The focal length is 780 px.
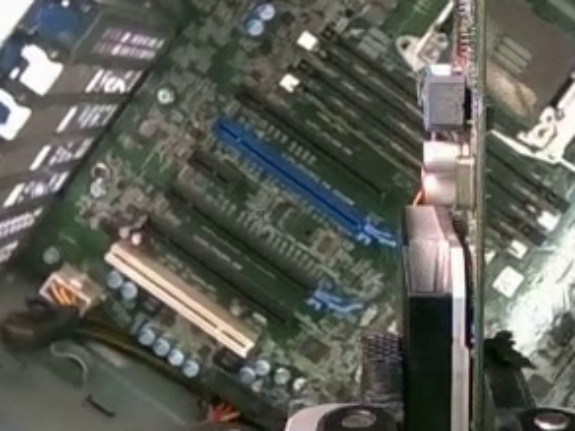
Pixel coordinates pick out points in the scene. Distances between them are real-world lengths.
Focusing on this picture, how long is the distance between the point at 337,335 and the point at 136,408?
101 mm

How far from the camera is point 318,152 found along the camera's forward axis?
38.6 cm

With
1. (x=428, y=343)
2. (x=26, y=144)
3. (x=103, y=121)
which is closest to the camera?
(x=428, y=343)

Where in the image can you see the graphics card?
[446,235]

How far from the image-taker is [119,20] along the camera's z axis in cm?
30.7

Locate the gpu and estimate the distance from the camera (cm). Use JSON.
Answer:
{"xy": [446, 294], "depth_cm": 13.2}

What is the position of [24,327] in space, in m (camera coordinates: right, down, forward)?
(-0.112, 0.047, 0.362)

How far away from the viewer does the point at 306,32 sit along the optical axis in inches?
14.46

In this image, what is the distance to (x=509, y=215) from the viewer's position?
1.267 ft

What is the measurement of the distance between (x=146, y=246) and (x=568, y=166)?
21.4 cm

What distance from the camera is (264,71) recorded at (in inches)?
15.45

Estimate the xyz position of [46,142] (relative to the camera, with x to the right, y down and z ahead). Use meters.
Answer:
(-0.101, -0.032, 0.344)

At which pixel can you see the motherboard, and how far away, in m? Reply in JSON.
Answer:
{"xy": [231, 36], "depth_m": 0.392}

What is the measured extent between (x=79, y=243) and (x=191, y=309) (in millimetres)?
69

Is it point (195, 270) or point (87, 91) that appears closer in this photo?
point (87, 91)

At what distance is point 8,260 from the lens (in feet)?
1.353

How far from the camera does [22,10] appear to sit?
25.0 centimetres

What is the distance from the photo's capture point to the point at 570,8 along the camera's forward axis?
36.8 centimetres

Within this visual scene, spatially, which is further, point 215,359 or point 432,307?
point 215,359

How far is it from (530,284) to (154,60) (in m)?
0.222
